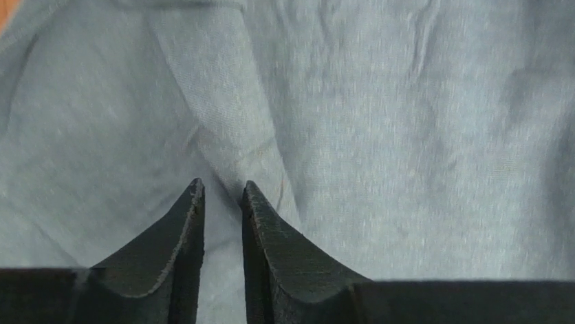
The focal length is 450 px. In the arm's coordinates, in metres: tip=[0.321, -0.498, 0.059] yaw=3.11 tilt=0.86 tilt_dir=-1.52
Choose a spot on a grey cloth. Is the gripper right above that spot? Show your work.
Grey cloth: at (373, 47)
Spot straight below the gripper: (229, 184)
Error right in the image ≈ 0.057 m
Error up in the image ≈ 0.056 m
Image right, in the arm's axes = (cos(yaw), sin(yaw)) = (cos(3.11), sin(3.11)) = (-1.000, 0.032)
Image up, in the arm's axes = (-sin(yaw), cos(yaw)) = (-0.032, -1.000)
Move = error right × image right + error up × image up = 0.057 × (-1.000, 0.032) + 0.056 × (-0.032, -1.000) = (-0.059, -0.054) m
Target = tip + move = (0.321, -0.498) + (-0.059, -0.054) = (0.262, -0.552) m
Length of the move = √((-0.059)² + (-0.054)²) = 0.080 m
Lined up (within 0.02 m)? 0.080 ≥ 0.02, so no
